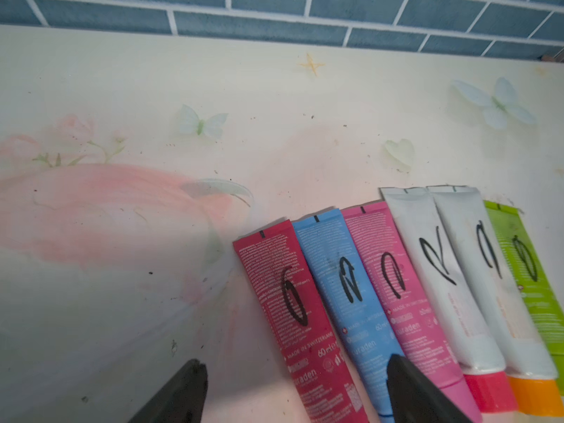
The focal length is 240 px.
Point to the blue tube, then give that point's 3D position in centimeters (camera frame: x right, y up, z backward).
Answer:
(335, 278), at (3.6, -4.3, -15.7)

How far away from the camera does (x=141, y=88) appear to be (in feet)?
0.770

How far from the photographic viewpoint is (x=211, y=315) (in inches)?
6.05

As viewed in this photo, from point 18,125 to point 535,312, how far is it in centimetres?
41.4

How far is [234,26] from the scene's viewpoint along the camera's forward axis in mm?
291

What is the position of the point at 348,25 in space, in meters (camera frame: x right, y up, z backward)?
(0.085, 0.221, -0.310)

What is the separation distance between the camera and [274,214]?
0.191 m

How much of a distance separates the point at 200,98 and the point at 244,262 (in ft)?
0.521

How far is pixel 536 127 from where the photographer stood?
0.294 m

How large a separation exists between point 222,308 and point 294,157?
133 millimetres

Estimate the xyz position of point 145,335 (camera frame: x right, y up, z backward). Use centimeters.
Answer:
(-8.2, -7.1, -14.6)

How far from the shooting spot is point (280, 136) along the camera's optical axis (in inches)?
8.97

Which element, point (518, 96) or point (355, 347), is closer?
point (355, 347)

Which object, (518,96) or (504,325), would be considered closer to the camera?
(504,325)

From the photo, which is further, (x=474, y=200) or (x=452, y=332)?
(x=474, y=200)

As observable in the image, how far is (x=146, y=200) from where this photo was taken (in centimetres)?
18.5

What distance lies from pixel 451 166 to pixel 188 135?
261 mm

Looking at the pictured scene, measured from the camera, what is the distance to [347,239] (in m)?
0.177
